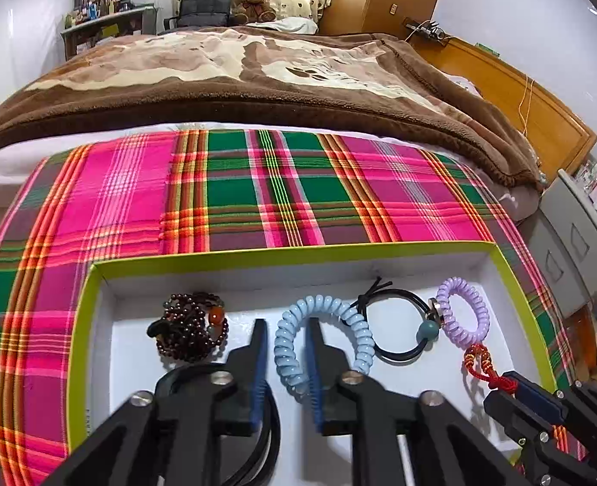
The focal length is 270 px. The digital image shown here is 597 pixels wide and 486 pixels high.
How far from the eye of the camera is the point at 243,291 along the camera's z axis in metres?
0.138

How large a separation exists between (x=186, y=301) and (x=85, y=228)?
111mm

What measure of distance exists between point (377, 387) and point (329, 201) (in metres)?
0.156

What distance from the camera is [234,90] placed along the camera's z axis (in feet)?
1.137

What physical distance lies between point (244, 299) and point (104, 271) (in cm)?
7.6

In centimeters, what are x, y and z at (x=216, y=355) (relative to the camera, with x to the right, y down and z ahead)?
(-4.0, 5.5, 11.7)

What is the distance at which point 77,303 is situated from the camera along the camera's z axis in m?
0.114

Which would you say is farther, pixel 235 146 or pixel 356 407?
pixel 235 146

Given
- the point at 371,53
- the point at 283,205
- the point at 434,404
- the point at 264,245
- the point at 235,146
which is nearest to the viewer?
the point at 434,404

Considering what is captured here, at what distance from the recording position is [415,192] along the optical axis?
25.0 cm

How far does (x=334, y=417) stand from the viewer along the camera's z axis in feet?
0.208

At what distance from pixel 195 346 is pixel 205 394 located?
44 mm

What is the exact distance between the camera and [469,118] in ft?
2.239

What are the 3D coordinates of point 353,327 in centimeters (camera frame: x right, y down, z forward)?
(3.0, 4.5, 13.5)

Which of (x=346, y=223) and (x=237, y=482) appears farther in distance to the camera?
(x=346, y=223)

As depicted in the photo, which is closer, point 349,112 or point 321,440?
point 321,440

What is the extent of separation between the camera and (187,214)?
6.78 inches

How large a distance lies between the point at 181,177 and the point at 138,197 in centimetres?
3.8

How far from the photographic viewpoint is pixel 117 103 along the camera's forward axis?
29.1 cm

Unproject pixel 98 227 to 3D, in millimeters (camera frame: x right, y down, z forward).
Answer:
(-142, -14, 150)

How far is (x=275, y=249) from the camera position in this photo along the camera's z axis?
128 millimetres

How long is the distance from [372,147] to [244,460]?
11.97 inches

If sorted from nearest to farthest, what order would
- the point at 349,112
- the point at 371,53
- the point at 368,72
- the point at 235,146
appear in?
the point at 235,146
the point at 349,112
the point at 368,72
the point at 371,53
